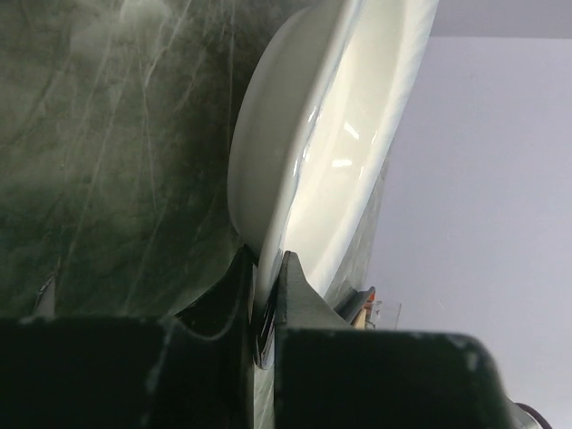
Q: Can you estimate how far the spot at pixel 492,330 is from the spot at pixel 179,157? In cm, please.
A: Straight line: 70.2 centimetres.
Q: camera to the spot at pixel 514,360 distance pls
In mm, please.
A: I'd estimate 634 millimetres.
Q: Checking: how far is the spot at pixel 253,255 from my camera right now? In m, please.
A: It's roughly 0.131 metres from the lens.
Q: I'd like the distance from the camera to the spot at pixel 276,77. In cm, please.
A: Estimated at 12.1 centimetres.
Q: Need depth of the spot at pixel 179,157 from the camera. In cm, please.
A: Maybe 12.6 centimetres.
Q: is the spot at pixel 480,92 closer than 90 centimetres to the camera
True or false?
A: true
